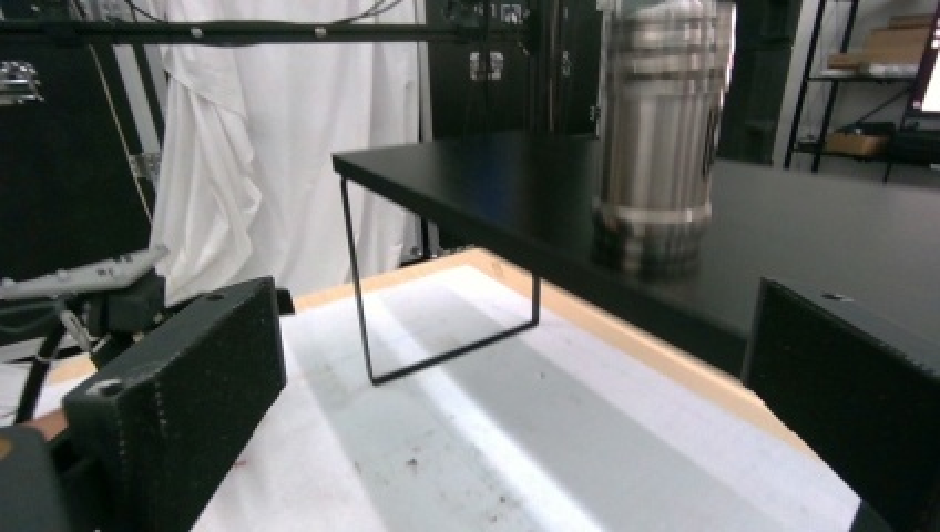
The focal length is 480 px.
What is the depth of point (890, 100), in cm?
249.1
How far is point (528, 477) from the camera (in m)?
0.353
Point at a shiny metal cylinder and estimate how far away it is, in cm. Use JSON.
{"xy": [668, 43], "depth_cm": 14.4}
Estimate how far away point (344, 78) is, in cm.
176.7
